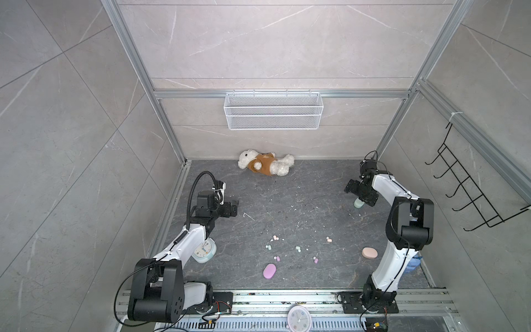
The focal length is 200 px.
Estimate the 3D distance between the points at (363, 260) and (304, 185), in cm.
45.1
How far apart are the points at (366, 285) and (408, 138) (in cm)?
73.6
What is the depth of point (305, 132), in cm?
111.8
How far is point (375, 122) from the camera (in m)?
1.086
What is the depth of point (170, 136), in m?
1.095
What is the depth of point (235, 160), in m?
1.225
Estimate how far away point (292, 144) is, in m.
1.192
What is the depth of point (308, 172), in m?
1.169
